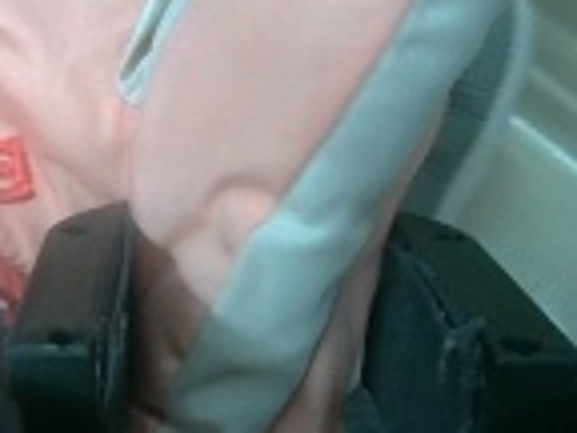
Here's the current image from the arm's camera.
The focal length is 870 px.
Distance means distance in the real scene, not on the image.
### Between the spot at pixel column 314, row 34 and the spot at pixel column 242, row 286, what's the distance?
2.4cm

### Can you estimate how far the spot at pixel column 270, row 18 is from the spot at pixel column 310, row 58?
0.5cm

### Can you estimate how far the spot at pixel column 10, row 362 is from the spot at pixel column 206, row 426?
2.6cm

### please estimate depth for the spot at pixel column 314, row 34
7.9cm

